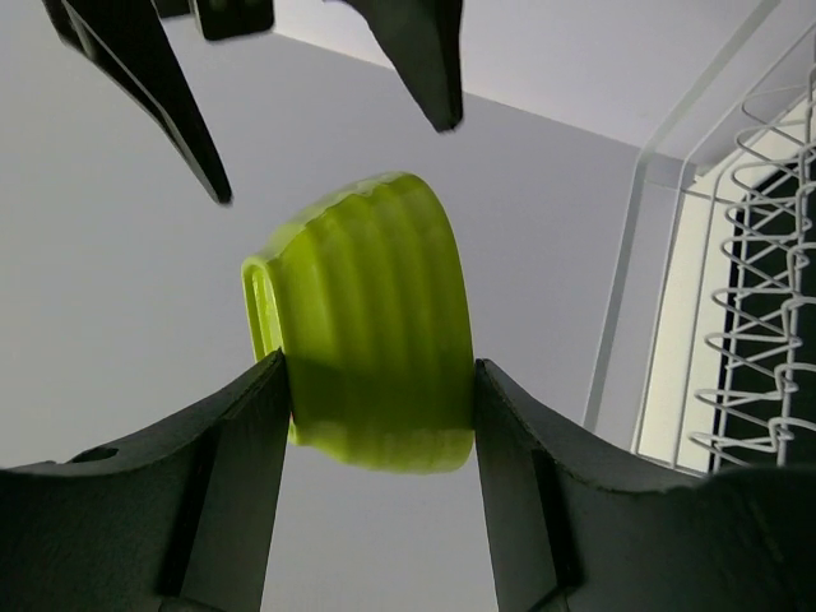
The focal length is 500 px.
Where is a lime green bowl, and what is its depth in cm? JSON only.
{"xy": [355, 286], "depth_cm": 13.4}
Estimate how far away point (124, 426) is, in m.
0.571
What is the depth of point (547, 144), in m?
0.695
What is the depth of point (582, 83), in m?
0.631
